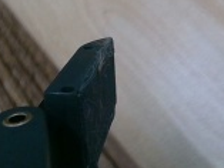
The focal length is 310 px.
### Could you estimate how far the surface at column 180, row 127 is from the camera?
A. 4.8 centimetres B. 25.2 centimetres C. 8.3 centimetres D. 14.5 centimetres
D. 14.5 centimetres

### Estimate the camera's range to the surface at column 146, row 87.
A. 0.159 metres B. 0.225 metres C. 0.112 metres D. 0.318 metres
A. 0.159 metres

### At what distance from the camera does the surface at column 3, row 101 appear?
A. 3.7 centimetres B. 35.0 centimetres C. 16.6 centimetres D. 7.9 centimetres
C. 16.6 centimetres

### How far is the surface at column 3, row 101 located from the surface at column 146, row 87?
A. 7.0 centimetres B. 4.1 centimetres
A. 7.0 centimetres

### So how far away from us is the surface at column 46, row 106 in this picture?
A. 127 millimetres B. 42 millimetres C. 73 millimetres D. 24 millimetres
C. 73 millimetres

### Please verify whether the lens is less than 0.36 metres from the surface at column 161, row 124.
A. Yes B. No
A. Yes

